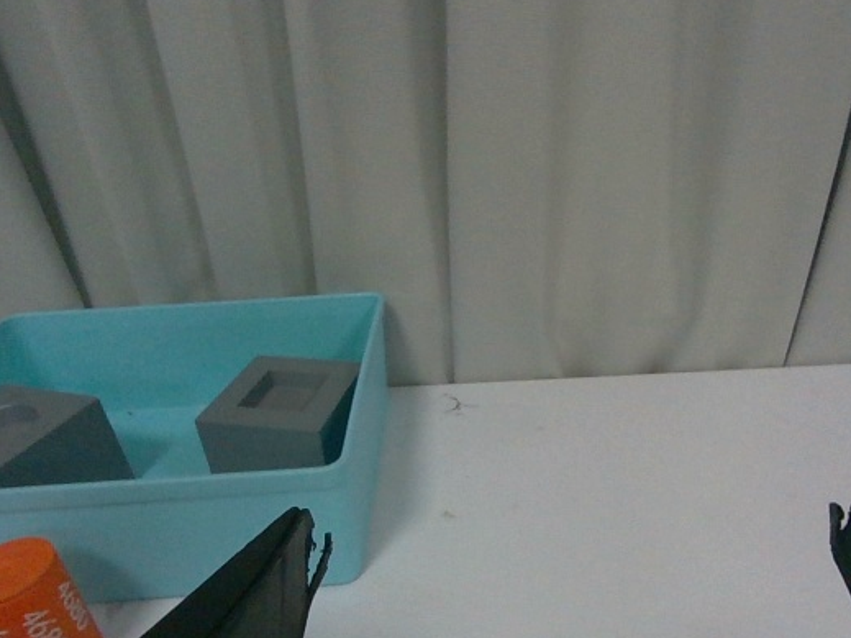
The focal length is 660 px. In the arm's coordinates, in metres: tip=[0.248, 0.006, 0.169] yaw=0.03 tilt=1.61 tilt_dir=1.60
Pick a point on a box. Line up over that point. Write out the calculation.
Box: at (141, 538)
Where the gripper would land: below the image
Offset right in the image: about -0.226 m
Offset up in the image: about 0.212 m
Image right, in the arm's axes = (cos(yaw), sin(yaw)) = (cos(0.03), sin(0.03)) = (1.000, 0.030)
Image up, in the arm's axes = (-sin(yaw), cos(yaw)) = (-0.030, 1.000)
Move = offset right * image right + offset up * image up = -0.226 * (1.000, 0.030) + 0.212 * (-0.030, 1.000) = (-0.232, 0.205) m
New position = tip + move = (0.248, 0.006) + (-0.232, 0.205) = (0.016, 0.211) m
Length of the move = sqrt((-0.232)^2 + 0.205^2) = 0.310 m
Lined up to begin with (within 0.02 m)? 0.310 >= 0.02, so no
